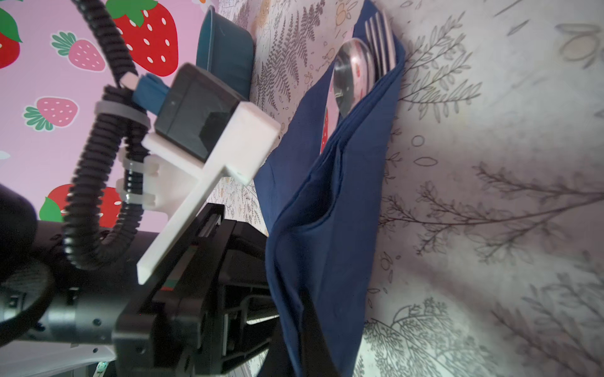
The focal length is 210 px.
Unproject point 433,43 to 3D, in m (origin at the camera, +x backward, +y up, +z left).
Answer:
(-0.107, 0.067, -0.068)

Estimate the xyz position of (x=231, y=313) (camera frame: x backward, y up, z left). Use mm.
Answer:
(-110, -63, 35)

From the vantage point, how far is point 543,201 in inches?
2.90

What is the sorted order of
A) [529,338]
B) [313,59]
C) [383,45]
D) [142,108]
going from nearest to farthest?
[529,338] < [142,108] < [383,45] < [313,59]

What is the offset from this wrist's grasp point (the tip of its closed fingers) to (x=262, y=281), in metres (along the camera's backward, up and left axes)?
(-0.016, 0.003, 0.018)

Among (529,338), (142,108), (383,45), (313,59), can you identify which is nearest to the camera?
(529,338)

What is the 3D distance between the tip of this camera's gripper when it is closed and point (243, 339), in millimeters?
55

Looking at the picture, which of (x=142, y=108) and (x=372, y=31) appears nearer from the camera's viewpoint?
(x=142, y=108)

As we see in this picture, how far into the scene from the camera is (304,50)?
0.21 meters

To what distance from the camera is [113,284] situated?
10.0cm

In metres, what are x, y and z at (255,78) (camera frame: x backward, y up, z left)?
(-0.320, 0.150, 0.064)

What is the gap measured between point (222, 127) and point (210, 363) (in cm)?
11.3

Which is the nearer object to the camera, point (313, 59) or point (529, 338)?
point (529, 338)

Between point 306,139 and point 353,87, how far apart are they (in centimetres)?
6.3

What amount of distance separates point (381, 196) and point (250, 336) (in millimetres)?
112

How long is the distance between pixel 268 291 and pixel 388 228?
2.97 inches

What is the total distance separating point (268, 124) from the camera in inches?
3.50

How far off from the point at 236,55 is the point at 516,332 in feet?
1.19

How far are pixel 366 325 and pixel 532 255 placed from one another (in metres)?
0.09

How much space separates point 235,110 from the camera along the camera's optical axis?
8.7cm

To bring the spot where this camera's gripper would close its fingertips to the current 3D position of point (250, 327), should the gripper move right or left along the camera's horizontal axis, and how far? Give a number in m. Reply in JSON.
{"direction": "left", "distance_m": 0.028}

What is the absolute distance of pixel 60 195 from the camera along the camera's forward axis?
52.6cm

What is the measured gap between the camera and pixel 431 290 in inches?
4.02

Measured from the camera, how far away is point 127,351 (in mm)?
75

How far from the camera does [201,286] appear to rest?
0.302ft

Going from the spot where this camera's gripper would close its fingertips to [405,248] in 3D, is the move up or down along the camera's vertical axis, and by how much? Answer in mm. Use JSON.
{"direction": "up", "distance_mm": 18}
